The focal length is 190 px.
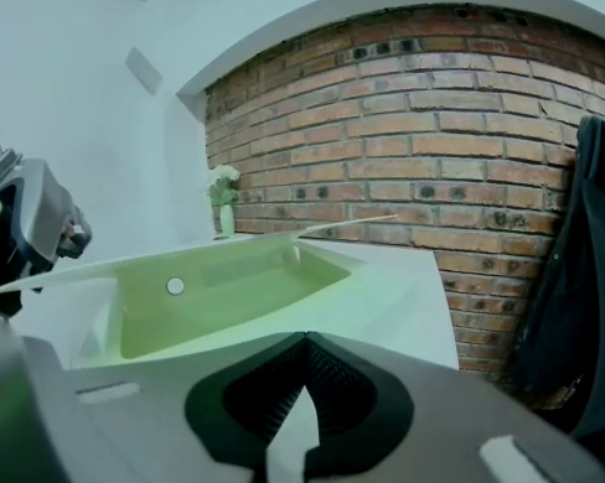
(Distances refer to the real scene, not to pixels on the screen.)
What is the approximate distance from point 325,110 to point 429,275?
20.05 inches

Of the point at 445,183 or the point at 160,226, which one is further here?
the point at 160,226

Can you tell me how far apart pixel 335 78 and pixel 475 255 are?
61.8 centimetres

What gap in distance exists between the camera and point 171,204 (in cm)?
70.8

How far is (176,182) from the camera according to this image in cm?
71.0

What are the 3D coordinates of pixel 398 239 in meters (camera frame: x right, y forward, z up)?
(0.258, 0.469, 0.005)

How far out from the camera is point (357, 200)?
504 millimetres

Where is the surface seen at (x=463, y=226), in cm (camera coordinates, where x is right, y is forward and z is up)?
(39.5, 37.6, 3.9)

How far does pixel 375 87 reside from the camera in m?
0.397

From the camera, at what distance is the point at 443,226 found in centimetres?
40.2

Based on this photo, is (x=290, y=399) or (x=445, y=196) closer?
(x=290, y=399)

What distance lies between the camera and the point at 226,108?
0.668m

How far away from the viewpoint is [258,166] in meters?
0.651

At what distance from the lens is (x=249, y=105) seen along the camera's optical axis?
608mm

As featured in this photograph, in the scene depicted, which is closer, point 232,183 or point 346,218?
point 346,218

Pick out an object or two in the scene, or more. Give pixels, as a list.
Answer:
- round snap stud [175,286]

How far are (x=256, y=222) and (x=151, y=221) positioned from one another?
442mm

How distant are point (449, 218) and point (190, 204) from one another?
0.960 metres
